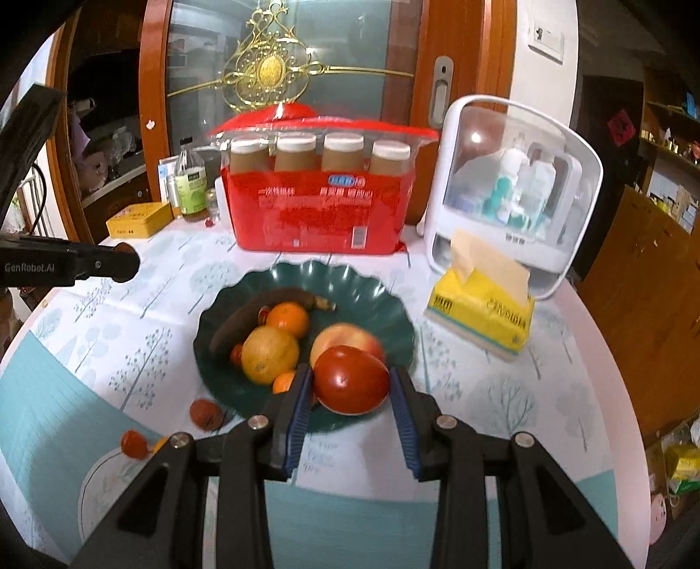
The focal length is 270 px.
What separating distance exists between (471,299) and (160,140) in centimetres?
79.9

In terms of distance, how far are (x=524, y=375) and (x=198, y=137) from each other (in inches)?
32.08

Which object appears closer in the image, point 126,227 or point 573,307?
point 573,307

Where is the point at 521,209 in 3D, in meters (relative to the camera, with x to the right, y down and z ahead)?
(0.250, -0.134, 0.317)

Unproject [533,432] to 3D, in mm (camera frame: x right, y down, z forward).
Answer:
(202, 144, 218)

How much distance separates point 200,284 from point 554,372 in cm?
53.0

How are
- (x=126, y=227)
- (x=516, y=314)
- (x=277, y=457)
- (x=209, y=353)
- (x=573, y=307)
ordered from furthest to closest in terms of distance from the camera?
(x=126, y=227) > (x=573, y=307) > (x=516, y=314) > (x=209, y=353) > (x=277, y=457)

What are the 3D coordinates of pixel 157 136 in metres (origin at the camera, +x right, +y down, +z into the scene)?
(-0.515, -0.439, 0.469)

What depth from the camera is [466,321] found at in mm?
305

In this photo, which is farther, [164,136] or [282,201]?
[164,136]

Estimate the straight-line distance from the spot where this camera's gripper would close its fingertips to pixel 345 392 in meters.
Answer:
0.019

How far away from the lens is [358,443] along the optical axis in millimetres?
217

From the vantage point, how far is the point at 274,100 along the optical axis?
0.435m

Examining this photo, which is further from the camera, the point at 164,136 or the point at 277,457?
the point at 164,136

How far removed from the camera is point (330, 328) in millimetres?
237

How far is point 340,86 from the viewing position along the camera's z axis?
16.64 inches

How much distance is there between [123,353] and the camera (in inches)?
9.85

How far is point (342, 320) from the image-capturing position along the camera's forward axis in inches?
12.61

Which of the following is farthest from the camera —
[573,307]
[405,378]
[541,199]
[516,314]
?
[573,307]

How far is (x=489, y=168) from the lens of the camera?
0.342 metres

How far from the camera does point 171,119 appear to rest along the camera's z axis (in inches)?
17.95

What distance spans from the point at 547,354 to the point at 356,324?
0.277 m

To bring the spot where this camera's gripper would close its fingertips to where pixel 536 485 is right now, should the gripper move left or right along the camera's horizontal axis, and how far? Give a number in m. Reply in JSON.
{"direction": "right", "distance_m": 0.049}

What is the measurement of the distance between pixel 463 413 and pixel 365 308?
0.567 feet

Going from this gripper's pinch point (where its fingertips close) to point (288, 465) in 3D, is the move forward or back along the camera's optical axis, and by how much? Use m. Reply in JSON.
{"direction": "back", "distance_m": 0.061}

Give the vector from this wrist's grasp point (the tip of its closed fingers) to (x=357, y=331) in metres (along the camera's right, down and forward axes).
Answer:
(0.005, -0.010, 0.103)

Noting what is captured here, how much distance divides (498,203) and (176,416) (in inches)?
19.58
